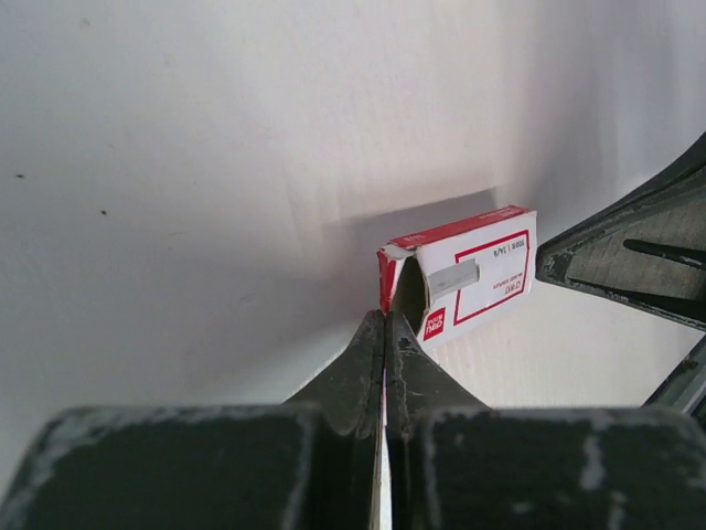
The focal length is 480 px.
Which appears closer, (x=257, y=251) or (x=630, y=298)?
(x=257, y=251)

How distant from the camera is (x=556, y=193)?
22.1cm

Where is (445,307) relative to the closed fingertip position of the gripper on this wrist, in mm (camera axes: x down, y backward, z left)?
(-4, -7, -20)

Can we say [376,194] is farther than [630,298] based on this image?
No

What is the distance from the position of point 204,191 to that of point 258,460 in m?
0.10

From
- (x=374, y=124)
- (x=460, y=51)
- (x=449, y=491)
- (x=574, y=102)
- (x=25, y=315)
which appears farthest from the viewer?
(x=574, y=102)

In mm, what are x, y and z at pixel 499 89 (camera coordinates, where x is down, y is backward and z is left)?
(-72, -192, -60)

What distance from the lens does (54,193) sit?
0.11 m

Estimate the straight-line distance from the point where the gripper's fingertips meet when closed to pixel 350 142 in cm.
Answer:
5.8

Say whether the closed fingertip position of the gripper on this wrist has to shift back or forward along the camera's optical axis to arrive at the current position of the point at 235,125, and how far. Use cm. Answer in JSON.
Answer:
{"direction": "back", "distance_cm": 2.0}

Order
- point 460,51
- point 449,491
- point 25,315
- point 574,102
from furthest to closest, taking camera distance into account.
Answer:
point 574,102, point 460,51, point 25,315, point 449,491

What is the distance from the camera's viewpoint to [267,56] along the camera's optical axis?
0.436 feet

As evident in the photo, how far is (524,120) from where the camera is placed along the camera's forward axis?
0.20 metres

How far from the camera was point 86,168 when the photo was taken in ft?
0.36

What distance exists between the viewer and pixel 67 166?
0.355 feet

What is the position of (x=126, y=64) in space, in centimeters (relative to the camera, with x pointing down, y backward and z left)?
(-4.6, -11.3, 5.2)

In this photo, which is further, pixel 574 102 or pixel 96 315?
pixel 574 102

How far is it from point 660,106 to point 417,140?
216 millimetres

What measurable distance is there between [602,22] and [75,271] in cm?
26.4

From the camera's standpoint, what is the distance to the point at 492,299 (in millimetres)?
172

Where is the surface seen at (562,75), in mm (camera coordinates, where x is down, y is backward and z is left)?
(-90, -218, -99)

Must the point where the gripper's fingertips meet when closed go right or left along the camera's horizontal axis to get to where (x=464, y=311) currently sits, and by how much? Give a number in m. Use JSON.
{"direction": "right", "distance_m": 0.029}

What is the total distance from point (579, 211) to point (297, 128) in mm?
163

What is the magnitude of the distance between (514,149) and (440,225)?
0.184ft

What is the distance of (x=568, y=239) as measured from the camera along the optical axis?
0.18 m

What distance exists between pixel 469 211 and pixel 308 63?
0.272ft

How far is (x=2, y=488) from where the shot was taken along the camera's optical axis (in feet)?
0.34
